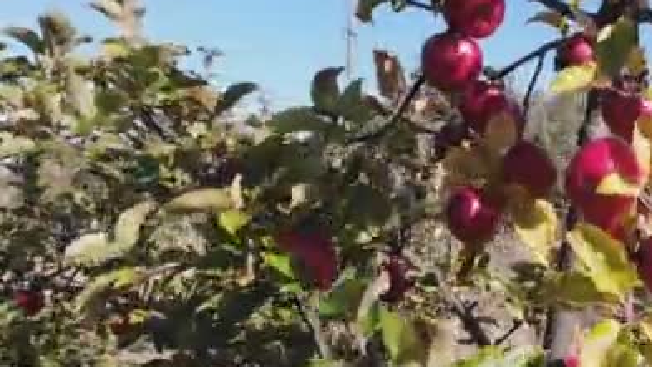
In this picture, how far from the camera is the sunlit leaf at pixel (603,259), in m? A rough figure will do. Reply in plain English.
From where the picture was taken, the sunlit leaf at pixel (603,259) is about 1.3 metres away.
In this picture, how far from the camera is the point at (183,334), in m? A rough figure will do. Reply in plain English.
From where the picture was taken, the point at (183,334) is about 1.6 metres away.
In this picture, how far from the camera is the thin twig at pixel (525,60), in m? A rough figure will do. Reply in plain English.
From where the picture was taken, the thin twig at pixel (525,60) is about 1.5 metres away.
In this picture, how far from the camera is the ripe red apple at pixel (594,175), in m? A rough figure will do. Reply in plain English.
From where the picture was taken, the ripe red apple at pixel (594,175) is about 1.3 metres away.
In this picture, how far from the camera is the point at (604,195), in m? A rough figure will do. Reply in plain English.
From where the picture was taken, the point at (604,195) is about 1.3 metres away.
